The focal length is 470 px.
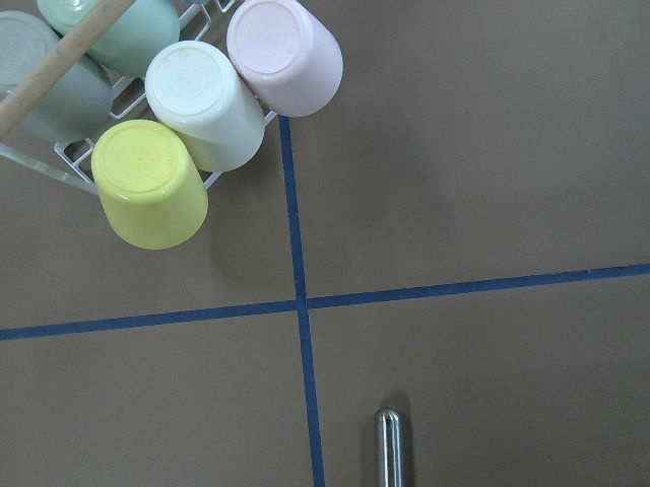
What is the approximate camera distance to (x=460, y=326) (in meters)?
0.431

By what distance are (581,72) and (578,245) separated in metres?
0.167

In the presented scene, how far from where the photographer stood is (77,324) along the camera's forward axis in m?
0.434

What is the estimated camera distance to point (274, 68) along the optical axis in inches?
11.96

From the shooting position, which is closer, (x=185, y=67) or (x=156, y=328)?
(x=185, y=67)

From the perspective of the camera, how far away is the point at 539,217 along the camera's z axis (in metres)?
0.439

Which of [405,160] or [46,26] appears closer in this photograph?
[46,26]

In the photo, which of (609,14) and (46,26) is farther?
(609,14)

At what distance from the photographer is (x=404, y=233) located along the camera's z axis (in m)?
0.439

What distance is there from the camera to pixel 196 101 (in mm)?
295

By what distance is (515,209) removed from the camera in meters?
0.440

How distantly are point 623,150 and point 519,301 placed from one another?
176mm

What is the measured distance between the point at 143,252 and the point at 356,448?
0.265m

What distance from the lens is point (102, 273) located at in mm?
438

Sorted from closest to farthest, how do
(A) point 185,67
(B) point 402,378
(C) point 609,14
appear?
1. (A) point 185,67
2. (B) point 402,378
3. (C) point 609,14

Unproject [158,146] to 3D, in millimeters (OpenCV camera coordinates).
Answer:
(-104, -62, 295)

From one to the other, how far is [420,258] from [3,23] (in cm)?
36.0

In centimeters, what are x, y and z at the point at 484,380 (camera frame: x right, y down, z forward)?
(14.4, 12.2, 42.6)

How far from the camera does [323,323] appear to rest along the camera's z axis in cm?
43.2

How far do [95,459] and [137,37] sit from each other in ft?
1.178

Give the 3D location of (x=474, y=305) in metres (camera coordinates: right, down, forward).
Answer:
(0.136, 0.055, 0.432)

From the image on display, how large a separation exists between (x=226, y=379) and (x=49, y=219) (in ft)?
0.739

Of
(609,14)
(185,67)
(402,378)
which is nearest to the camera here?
(185,67)
